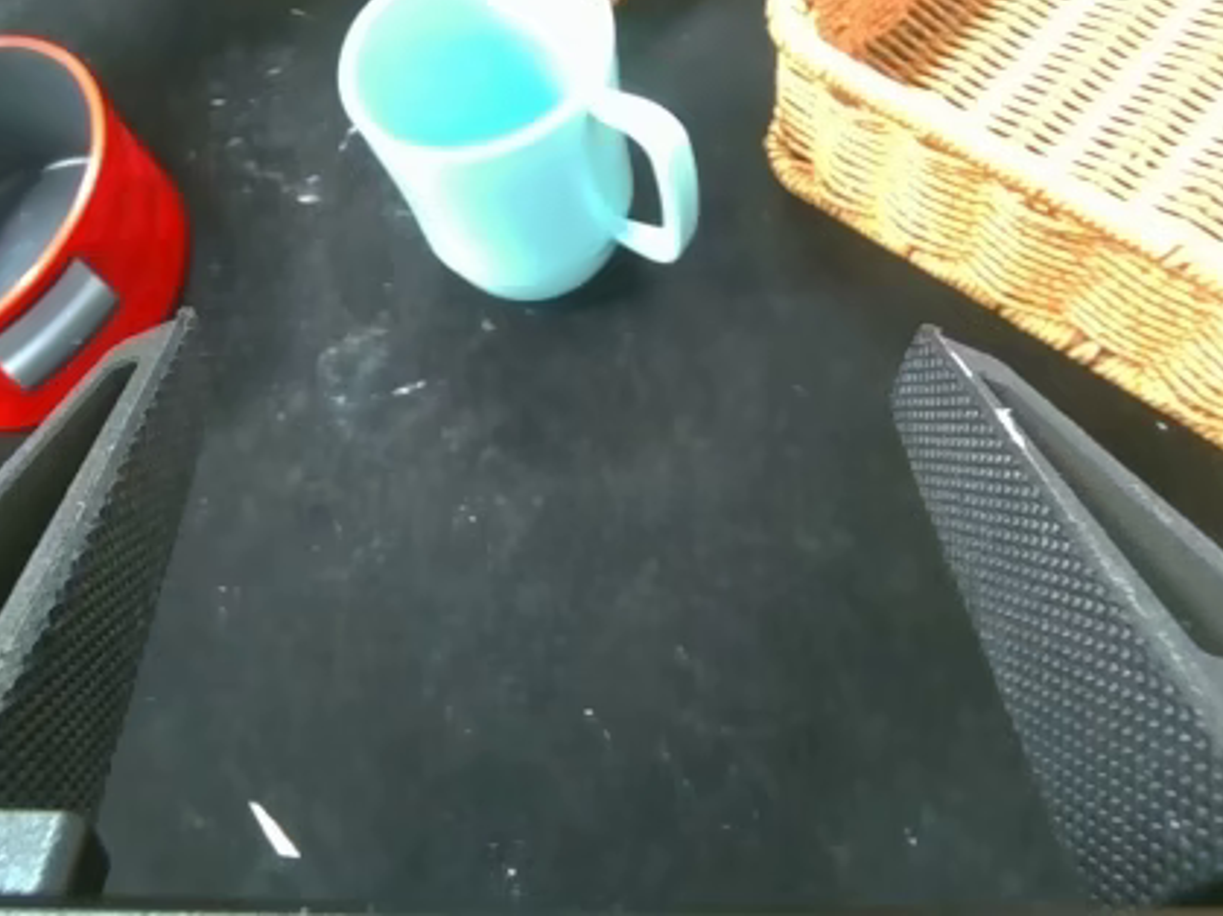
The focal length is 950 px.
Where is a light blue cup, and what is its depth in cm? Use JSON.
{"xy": [491, 112], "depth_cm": 31.5}
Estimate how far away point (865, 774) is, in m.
0.257
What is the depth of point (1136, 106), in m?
0.308
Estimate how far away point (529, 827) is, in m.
0.274
